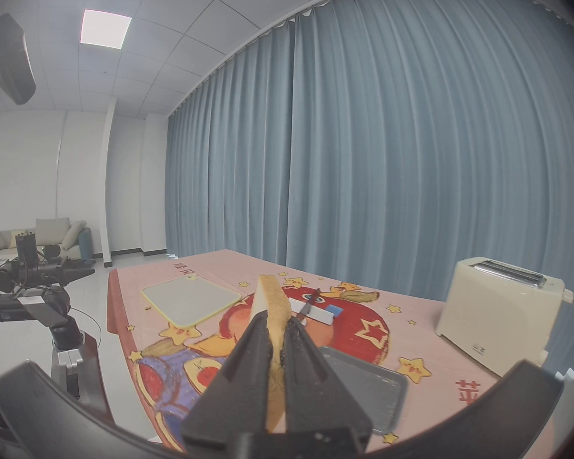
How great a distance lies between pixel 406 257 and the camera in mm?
856

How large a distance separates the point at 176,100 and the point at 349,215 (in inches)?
136.81

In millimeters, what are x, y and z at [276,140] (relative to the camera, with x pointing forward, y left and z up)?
(1284, 74, 681)

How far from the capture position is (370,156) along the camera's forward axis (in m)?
0.923

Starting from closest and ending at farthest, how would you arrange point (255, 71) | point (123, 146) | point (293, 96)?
1. point (293, 96)
2. point (255, 71)
3. point (123, 146)

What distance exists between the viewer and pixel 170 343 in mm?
258

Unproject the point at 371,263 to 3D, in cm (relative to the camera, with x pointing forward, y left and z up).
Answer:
(98.0, -48.8, -20.1)

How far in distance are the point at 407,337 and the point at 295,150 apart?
1172mm

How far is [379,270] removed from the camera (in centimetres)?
94.9

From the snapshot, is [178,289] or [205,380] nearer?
[205,380]

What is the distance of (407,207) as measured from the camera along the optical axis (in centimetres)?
83.1

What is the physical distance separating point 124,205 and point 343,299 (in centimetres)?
403.9

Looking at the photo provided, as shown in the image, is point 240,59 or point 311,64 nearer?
point 311,64

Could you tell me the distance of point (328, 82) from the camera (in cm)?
98.9

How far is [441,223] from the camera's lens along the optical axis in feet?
2.442

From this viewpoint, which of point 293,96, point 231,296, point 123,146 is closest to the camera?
point 231,296

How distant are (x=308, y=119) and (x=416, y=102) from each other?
0.694m

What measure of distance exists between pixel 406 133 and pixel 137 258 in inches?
160.06

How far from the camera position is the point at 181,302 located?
392 mm

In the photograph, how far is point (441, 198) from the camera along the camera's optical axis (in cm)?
72.8

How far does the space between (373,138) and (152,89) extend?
10.776 feet

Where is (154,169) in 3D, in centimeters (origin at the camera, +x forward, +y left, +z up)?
(286.3, 258.6, 117.1)

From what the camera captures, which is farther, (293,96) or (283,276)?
(293,96)
